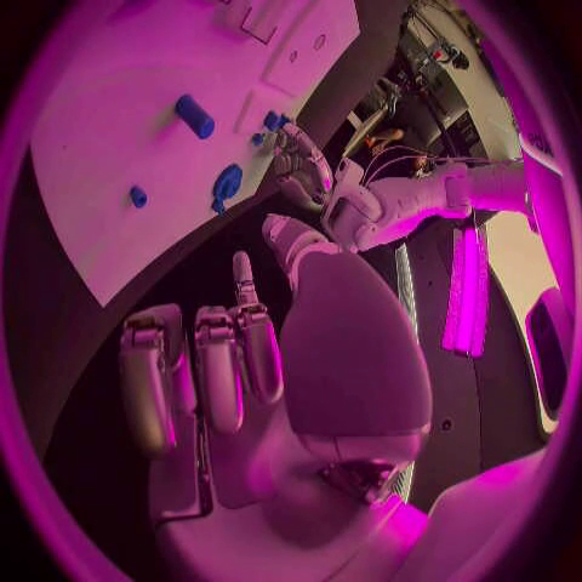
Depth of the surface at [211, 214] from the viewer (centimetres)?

The depth is 29.4 cm.

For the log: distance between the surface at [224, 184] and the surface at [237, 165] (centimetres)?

Best guess: 3.5 cm.

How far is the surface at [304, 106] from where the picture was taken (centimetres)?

The camera is 25.4 cm from the surface at [304, 106].

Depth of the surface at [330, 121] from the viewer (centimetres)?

It's roughly 43.2 cm from the lens.

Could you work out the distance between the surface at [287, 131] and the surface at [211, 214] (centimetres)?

approx 19.0 cm

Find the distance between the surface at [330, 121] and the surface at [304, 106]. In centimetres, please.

approx 26.0 cm

